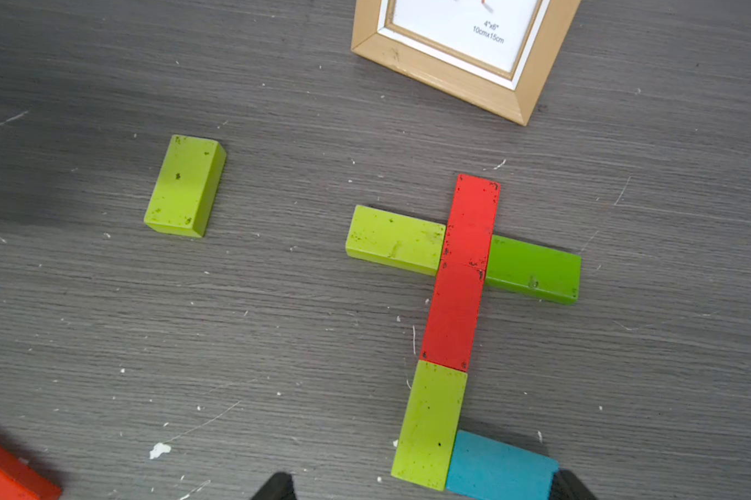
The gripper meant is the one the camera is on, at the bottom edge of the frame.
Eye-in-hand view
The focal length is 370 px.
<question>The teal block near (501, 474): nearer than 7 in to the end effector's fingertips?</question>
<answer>yes</answer>
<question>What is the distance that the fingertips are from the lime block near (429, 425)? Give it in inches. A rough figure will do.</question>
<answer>4 in</answer>
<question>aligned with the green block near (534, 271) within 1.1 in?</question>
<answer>no</answer>
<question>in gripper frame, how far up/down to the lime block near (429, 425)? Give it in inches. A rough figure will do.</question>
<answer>down 3 in</answer>
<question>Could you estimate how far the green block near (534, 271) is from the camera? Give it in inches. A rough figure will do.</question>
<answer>9 in</answer>
